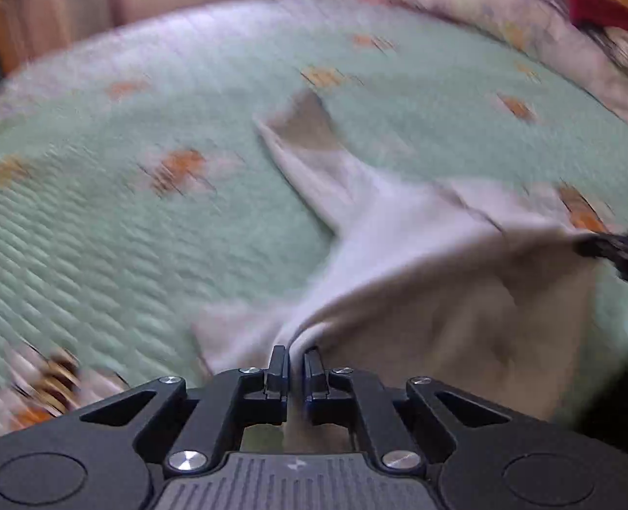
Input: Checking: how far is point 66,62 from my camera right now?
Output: The depth is 94.2 centimeters.
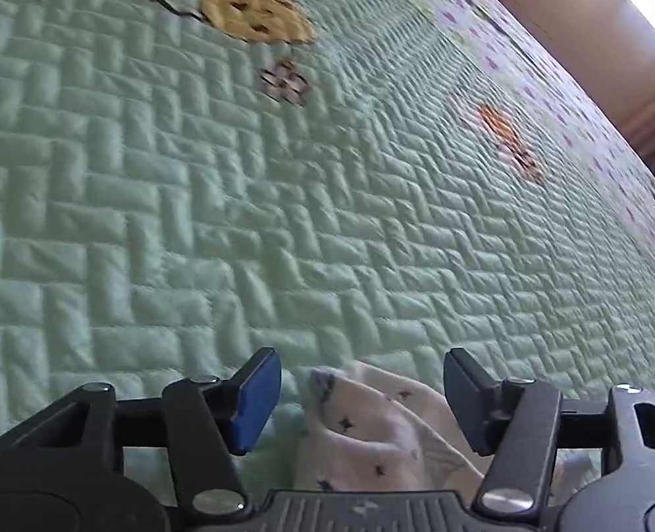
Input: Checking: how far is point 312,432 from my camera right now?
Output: The depth is 15.2 centimeters.
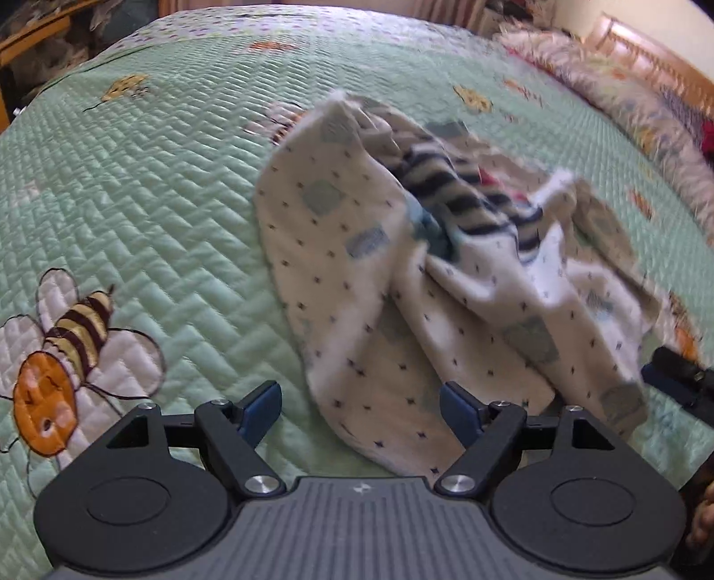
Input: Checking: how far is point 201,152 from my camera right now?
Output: The depth is 26.1 centimeters.
